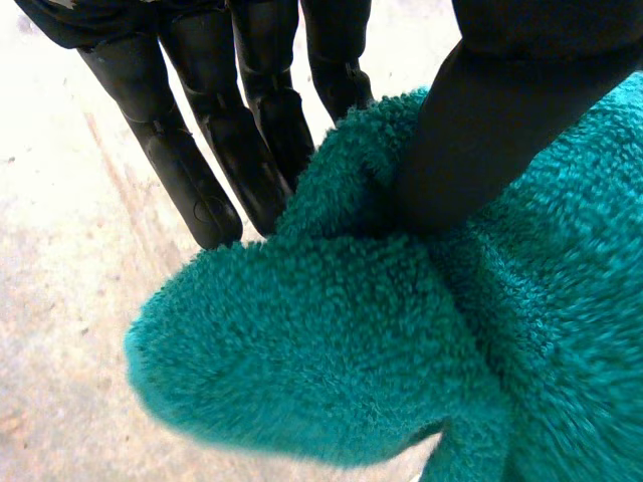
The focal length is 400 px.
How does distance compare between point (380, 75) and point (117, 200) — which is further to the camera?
point (380, 75)

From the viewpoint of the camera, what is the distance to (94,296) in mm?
612

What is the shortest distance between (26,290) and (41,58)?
0.416 m

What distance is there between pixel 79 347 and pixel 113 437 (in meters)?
0.139

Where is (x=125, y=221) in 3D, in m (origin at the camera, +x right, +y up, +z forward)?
(-0.334, 0.039, 0.664)

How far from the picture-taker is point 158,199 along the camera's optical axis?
69.8cm

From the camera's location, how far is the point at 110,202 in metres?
0.663

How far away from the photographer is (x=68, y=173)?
2.137ft

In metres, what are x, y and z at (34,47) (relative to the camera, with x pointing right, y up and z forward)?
(-0.508, 0.348, 0.691)

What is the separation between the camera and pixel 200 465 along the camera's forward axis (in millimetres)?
598

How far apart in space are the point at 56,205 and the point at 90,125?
6.32 inches

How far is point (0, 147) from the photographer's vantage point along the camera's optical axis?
62.4 cm

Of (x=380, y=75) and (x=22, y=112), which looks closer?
(x=22, y=112)

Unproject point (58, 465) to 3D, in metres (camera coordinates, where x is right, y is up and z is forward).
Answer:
(-0.360, -0.302, 0.534)

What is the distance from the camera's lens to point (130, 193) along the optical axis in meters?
0.681

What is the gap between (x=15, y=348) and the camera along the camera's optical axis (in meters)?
0.554

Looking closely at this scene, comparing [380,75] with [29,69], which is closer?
[29,69]

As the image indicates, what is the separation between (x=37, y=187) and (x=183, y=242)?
0.239m

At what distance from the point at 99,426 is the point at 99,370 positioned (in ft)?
0.258

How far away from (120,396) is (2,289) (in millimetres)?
230

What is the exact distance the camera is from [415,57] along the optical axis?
43.29 inches
